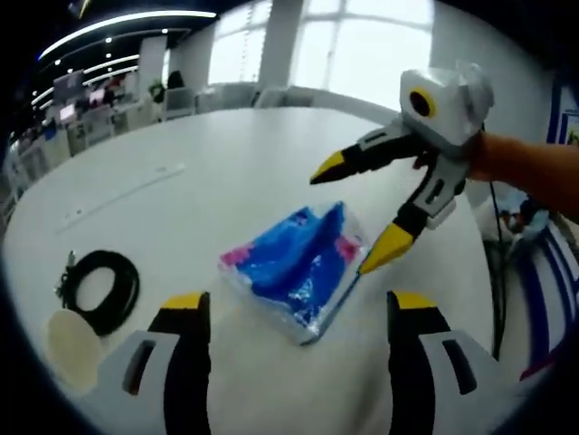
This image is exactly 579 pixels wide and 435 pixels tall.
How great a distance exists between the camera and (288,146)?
48.3 centimetres

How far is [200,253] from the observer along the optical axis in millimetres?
178

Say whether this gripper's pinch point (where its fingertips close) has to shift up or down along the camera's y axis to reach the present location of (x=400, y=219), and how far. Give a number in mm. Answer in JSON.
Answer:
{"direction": "up", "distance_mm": 45}

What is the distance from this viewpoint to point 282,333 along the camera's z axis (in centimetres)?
13.0

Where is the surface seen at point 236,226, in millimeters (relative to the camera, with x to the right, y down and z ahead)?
(-72, 16, 220)

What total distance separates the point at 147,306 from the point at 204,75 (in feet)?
15.851

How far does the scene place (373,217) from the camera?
279 millimetres

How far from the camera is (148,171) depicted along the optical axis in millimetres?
293

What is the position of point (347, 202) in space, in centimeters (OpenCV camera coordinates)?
(8.1, -1.6, 30.1)

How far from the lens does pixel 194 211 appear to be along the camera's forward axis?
22.7 cm

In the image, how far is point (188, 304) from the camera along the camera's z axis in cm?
8.3

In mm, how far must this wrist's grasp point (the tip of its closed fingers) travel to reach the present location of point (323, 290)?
45

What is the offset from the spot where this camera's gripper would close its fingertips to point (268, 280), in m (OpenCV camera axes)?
(-0.019, -0.001, 0.008)

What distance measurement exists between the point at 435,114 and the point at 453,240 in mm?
271

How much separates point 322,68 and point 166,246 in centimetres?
263.6

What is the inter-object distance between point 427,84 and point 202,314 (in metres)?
0.210

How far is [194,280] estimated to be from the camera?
0.152m

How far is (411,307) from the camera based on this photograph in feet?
0.268

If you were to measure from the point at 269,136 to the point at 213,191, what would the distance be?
0.332 meters

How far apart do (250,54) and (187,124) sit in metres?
2.950

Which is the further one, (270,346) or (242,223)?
(242,223)

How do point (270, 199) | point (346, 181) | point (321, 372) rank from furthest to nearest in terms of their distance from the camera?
point (346, 181)
point (270, 199)
point (321, 372)

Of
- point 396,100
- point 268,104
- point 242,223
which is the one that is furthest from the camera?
point 396,100

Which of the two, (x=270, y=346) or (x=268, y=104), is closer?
(x=270, y=346)

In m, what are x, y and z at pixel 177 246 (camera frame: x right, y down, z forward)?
(-0.130, 0.037, 0.177)

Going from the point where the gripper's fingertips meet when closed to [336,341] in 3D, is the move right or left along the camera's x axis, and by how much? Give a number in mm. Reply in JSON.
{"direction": "right", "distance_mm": 35}

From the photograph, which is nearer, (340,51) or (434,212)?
(434,212)
